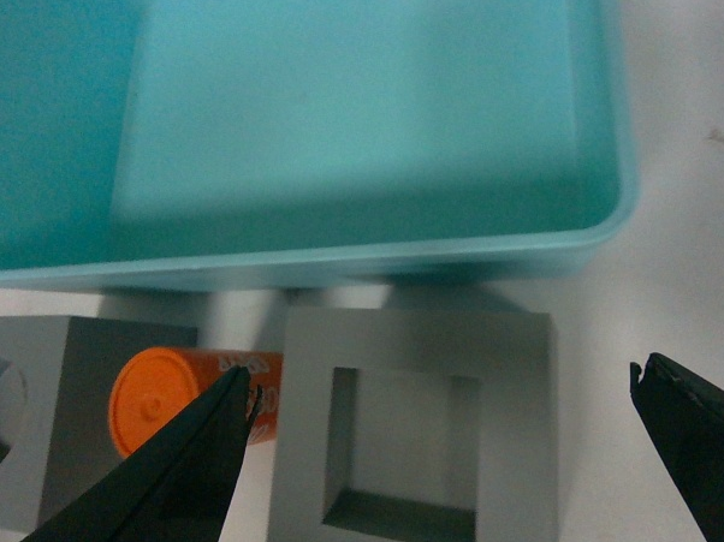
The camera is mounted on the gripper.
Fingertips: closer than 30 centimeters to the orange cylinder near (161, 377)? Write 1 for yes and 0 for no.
1
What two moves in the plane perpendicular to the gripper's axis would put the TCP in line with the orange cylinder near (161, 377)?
left: 9.7 centimeters / down: 6.4 centimeters
